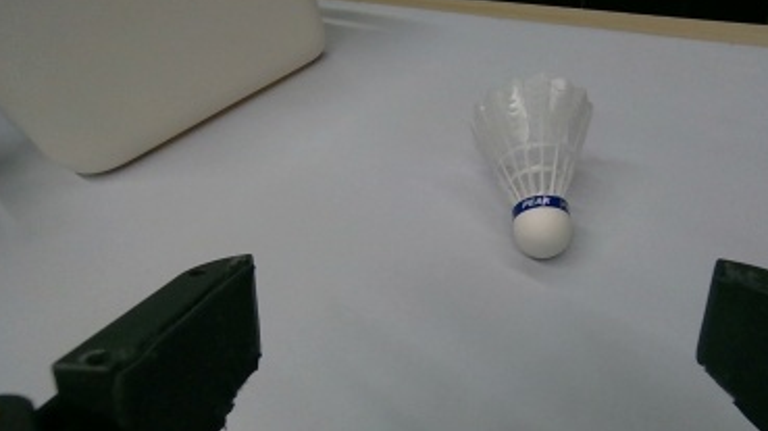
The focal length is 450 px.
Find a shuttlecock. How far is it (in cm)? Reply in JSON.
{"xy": [531, 115], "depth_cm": 20.8}
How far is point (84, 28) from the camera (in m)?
0.274
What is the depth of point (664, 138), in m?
0.249
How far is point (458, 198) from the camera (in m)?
0.241
